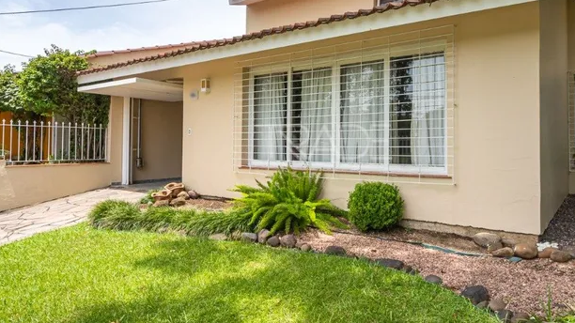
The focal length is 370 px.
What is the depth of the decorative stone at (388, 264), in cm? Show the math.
Edges: (375, 260), (404, 266)
Actual size ≈ 41.5 cm
Size in the image = √((404 − 375)² + (266 − 260)²) = 30 px
Depth = focal length × actual size / size in the image = 370 × 41.5 / 30 = 511.8 cm
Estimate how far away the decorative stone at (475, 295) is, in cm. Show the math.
Edges: (461, 294), (489, 294)
Actual size ≈ 32.3 cm
Size in the image = 489 − 461 = 28 px
Depth = focal length × actual size / size in the image = 370 × 32.3 / 28 = 426.8 cm
